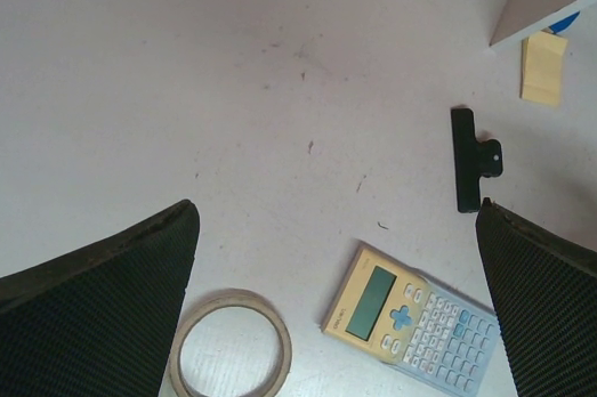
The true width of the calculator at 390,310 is 3 inches.
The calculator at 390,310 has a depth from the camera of 15 inches.
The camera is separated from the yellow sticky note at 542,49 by 19 inches.
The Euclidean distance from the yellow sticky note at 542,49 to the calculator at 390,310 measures 12 inches.
